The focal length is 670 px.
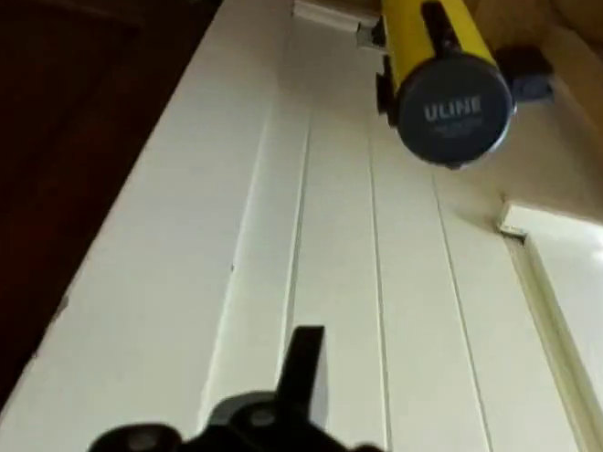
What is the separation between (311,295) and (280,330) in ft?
0.191

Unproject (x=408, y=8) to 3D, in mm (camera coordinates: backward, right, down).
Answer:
(-416, 67, -134)

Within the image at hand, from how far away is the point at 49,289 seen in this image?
0.558 m

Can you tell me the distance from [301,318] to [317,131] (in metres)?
0.370

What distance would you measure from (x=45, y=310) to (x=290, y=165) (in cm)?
33.9

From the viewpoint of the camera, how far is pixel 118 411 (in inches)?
17.00

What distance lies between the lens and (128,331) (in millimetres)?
493

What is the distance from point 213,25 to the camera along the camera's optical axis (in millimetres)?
1090

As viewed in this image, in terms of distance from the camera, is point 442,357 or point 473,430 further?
point 442,357

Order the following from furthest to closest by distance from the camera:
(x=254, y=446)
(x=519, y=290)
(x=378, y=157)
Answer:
1. (x=378, y=157)
2. (x=519, y=290)
3. (x=254, y=446)

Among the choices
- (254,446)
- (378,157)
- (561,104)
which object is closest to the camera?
(254,446)

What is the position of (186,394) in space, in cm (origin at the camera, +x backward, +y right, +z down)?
(-45.5, -7.6, 11.3)

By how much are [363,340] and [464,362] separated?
93mm

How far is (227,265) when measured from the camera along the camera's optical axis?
1.922ft

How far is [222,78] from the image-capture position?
0.919 metres

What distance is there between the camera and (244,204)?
2.214 ft

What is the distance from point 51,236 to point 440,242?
1.265ft

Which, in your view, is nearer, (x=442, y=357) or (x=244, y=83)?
(x=442, y=357)

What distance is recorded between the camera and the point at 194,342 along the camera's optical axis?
49.6 cm

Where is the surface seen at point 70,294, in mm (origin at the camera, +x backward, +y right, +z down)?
(-513, -167, 51)

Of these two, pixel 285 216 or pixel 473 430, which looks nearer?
pixel 473 430

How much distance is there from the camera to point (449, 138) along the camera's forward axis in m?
0.364

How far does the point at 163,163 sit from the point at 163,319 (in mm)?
233
